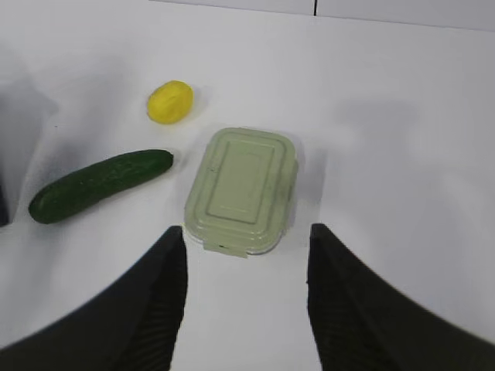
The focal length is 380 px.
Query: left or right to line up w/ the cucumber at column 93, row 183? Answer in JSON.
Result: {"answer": "left"}
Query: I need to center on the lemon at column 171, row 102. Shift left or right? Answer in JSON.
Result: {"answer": "left"}
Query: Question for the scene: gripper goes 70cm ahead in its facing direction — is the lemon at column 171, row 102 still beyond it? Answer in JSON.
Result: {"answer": false}
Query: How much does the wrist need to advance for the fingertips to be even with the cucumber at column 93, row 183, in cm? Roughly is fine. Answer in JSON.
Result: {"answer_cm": 30}
